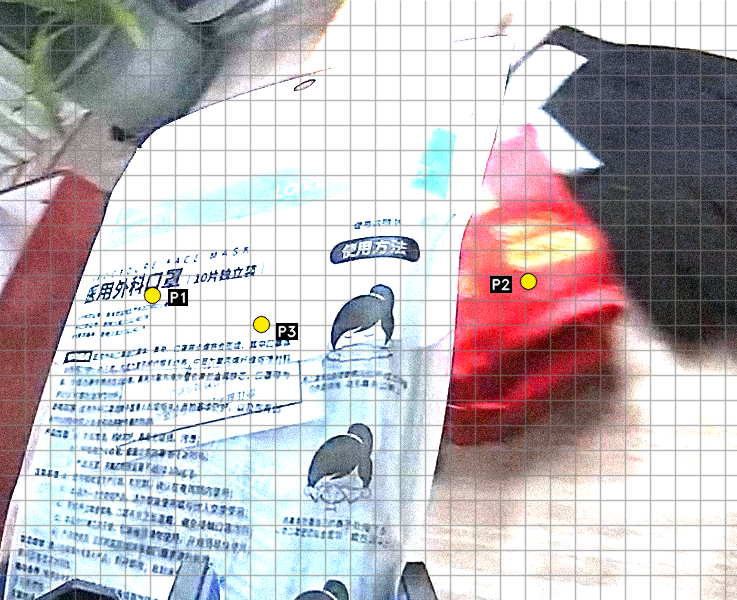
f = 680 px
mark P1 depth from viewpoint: 0.147 metres.
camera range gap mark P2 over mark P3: 0.121 metres.
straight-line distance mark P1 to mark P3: 0.033 metres.
